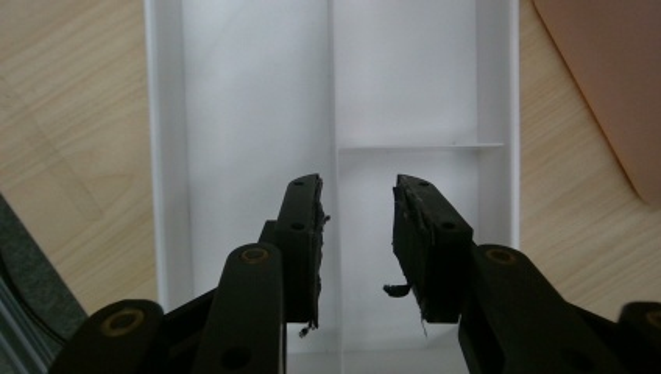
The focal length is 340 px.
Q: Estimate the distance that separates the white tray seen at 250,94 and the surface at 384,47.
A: Estimated: 71 millimetres.
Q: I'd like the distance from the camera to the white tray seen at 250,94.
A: Approximately 169 millimetres.
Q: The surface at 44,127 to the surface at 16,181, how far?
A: About 31 millimetres, straight-line.
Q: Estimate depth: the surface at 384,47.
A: 170 millimetres.
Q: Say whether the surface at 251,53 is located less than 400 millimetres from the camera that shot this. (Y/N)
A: Y
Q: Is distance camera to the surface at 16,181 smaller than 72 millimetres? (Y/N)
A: N
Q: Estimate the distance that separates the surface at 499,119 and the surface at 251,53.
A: Roughly 123 millimetres in a straight line.
